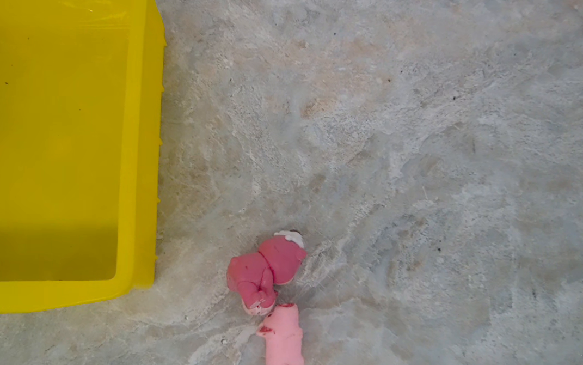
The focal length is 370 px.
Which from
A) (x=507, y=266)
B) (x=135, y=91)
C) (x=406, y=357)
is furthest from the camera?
(x=507, y=266)

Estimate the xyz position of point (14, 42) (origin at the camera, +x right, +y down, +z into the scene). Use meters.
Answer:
(-0.244, -0.114, 0.325)

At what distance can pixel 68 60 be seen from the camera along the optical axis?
322 millimetres

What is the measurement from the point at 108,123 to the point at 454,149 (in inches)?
11.50

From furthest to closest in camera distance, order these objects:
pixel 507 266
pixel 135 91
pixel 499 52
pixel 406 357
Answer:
pixel 499 52
pixel 507 266
pixel 406 357
pixel 135 91

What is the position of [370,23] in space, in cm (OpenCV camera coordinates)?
(7.2, -13.7, 35.5)

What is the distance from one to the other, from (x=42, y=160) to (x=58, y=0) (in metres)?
0.122

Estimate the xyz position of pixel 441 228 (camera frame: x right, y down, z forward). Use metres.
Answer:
(0.120, 0.036, 0.297)

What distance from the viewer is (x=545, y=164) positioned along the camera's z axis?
319 millimetres

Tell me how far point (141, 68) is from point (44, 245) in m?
0.149

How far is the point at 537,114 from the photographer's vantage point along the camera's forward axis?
1.095ft

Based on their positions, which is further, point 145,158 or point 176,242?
point 176,242

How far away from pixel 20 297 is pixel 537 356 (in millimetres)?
347

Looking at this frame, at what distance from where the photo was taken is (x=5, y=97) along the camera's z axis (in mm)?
309

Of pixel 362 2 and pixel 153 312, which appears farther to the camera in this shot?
pixel 362 2

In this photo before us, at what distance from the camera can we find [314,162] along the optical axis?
0.309m

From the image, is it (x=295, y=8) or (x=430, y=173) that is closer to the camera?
(x=430, y=173)

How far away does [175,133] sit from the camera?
0.312 m

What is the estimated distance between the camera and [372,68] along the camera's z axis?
0.340m

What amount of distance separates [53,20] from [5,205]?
0.153 meters

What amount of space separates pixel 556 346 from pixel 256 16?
35.7cm

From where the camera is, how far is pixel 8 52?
12.69 inches

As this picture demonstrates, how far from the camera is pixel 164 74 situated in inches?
12.95
